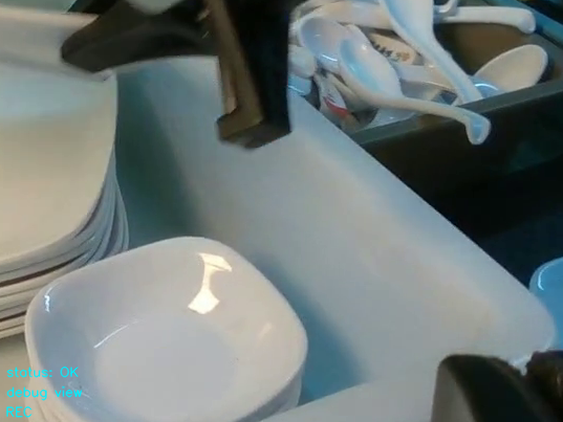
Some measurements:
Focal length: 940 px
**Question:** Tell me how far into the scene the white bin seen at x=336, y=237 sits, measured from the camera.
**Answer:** roughly 47.7 cm

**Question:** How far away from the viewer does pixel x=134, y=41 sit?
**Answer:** roughly 37.2 cm

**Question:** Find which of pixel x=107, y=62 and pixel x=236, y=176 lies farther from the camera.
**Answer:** pixel x=236, y=176

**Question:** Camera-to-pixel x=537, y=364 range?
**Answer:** roughly 11.5 cm

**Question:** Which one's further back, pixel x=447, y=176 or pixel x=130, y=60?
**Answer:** pixel x=447, y=176

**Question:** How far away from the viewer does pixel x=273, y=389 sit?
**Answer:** roughly 44.3 cm

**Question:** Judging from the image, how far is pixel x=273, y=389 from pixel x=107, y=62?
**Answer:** roughly 16.8 cm

